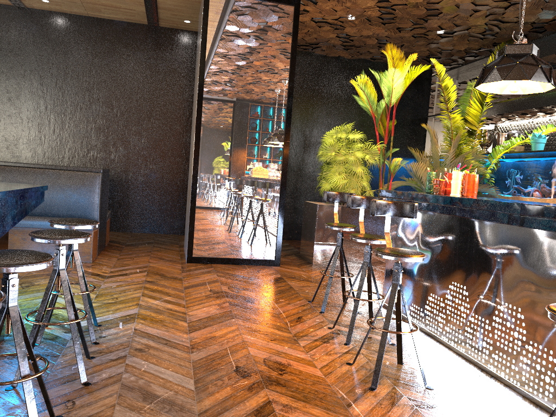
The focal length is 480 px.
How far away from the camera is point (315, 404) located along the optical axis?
260cm

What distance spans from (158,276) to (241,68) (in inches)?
112

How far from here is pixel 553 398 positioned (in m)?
2.70

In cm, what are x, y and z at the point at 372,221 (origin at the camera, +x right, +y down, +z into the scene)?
(138, 19, 705)

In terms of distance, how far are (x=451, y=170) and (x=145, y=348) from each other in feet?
16.9

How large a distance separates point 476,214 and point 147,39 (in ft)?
23.4

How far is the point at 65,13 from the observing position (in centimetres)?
825

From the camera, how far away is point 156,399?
2.52 meters

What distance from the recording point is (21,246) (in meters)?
5.64

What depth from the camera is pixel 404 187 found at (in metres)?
9.88

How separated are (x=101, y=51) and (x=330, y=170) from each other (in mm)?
4642

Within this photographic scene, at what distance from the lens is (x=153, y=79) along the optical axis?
865 centimetres

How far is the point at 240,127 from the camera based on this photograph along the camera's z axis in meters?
6.32

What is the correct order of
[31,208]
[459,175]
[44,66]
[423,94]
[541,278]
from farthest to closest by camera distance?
[423,94]
[44,66]
[459,175]
[31,208]
[541,278]

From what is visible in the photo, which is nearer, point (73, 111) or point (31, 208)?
point (31, 208)

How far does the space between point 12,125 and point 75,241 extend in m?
6.75

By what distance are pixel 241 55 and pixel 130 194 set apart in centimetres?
373

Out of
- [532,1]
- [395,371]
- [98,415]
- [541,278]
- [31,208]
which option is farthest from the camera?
[532,1]

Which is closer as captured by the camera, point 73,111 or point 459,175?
point 459,175

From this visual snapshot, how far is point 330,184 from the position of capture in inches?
273

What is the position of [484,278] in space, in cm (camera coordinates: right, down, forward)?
(143, 49, 334)

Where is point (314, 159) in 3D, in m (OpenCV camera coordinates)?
(0.71, -0.96, 9.41)

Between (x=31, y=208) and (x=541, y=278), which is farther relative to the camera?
(x=31, y=208)
